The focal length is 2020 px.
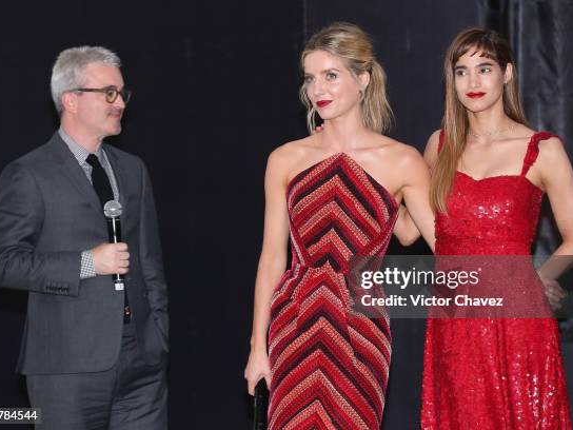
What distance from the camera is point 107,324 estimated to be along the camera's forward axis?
726 centimetres

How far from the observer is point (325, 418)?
656cm

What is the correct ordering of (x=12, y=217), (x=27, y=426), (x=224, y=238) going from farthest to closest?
(x=224, y=238)
(x=27, y=426)
(x=12, y=217)

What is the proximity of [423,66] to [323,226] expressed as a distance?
3.51 m

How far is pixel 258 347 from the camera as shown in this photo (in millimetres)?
7059

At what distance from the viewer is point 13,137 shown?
362 inches

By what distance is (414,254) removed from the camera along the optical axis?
10.6 m

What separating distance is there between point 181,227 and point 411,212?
356 cm

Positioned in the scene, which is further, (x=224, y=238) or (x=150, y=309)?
(x=224, y=238)

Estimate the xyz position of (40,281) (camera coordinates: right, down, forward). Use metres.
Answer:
(-0.87, 0.24, 7.11)

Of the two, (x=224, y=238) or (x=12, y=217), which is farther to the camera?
(x=224, y=238)

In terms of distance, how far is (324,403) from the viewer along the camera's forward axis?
658 cm

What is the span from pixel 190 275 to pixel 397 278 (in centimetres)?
124

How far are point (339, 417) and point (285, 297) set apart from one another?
1.81 feet

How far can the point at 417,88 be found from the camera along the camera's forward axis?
10.4m

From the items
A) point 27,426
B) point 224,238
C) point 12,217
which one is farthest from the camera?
point 224,238

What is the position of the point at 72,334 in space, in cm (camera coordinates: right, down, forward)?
(-77, 43, 721)

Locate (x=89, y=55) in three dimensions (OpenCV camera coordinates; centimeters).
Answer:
(-75, -61, 767)

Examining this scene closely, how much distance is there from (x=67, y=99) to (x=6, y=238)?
72 cm

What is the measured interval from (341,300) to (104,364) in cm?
97

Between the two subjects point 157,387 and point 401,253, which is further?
point 401,253

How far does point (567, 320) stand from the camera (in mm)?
9739

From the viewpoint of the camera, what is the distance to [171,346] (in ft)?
36.1
